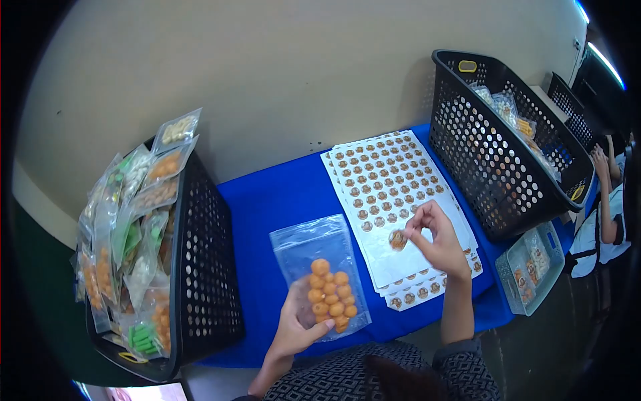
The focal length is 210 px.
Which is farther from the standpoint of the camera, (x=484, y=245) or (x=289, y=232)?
(x=484, y=245)

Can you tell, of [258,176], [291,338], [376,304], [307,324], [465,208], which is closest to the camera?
[291,338]

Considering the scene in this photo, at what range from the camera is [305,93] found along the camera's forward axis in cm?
52.2

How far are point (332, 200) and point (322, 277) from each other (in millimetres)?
393

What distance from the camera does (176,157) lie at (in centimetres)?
32.4

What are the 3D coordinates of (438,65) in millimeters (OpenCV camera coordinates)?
(295, -337, 399)

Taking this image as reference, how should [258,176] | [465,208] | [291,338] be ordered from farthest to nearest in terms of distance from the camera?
[258,176], [465,208], [291,338]

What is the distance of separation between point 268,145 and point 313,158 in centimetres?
16.6

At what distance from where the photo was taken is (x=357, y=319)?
24.5 cm

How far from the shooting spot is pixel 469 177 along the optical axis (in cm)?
47.3

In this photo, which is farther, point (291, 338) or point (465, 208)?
point (465, 208)

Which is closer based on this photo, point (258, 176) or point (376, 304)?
point (376, 304)

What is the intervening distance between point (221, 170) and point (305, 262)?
1.831 feet

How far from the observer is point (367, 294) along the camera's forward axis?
467 millimetres

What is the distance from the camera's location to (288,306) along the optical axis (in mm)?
233

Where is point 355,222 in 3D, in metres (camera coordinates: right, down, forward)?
(0.083, 0.081, 0.572)

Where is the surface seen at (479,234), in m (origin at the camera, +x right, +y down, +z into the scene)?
(0.465, 0.123, 0.482)

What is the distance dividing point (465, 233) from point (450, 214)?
7.8cm

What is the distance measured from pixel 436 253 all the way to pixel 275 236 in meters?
0.208

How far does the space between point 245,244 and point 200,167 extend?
0.272m

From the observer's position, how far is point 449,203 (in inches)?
21.97

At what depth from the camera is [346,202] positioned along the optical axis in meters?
0.607

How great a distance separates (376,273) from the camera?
49.2cm
